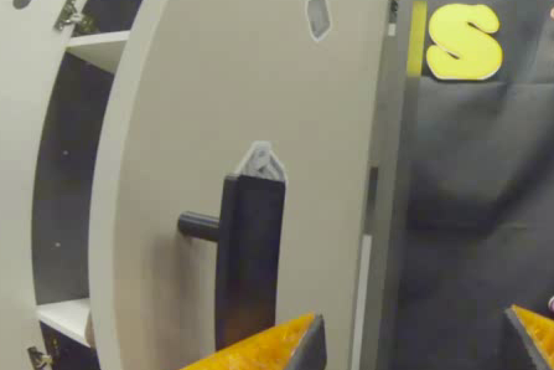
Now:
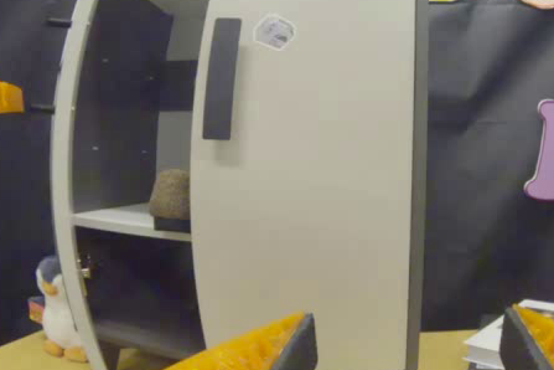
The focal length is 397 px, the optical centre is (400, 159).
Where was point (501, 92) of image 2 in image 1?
[534, 192]
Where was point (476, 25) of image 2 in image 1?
[510, 110]
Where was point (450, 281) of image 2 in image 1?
out of view
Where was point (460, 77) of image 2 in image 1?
[487, 174]
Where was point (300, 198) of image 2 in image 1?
out of view
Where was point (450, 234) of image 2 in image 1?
[456, 349]
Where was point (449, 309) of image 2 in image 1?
out of view
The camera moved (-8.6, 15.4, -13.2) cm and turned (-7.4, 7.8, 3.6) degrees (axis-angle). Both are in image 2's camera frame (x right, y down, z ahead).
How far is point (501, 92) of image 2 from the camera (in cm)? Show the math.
Same point in image 1: (534, 192)
Lens distortion: too large to triangulate
Depth ≈ 98.8 cm
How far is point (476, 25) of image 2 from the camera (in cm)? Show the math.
Same point in image 1: (510, 110)
Lens distortion: too large to triangulate
Depth ≈ 98.2 cm
